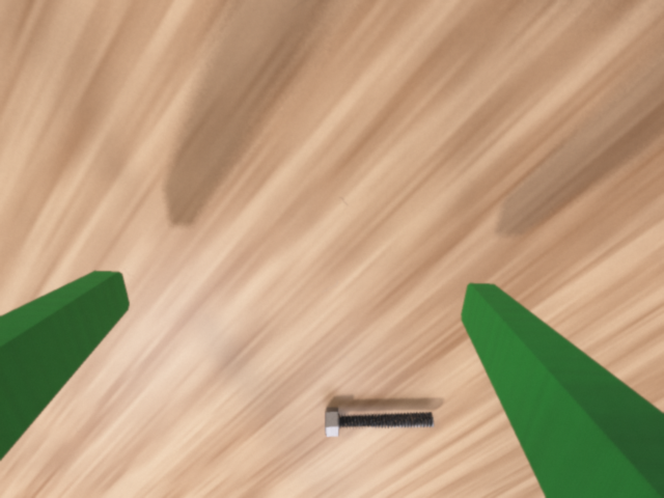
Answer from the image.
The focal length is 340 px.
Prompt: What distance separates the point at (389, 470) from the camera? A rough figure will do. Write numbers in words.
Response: One hundred sixty millimetres.

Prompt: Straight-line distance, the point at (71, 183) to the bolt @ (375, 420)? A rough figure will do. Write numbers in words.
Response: One hundred thirty-five millimetres.

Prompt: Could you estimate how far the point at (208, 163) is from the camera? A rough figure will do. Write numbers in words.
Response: One hundred one millimetres.

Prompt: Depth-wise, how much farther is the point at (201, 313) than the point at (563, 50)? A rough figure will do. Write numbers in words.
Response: Thirty-six millimetres.

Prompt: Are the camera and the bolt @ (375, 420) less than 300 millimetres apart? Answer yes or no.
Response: Yes.

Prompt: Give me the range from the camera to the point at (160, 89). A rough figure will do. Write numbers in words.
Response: Ninety-three millimetres.

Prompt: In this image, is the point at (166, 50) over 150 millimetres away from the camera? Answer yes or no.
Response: No.

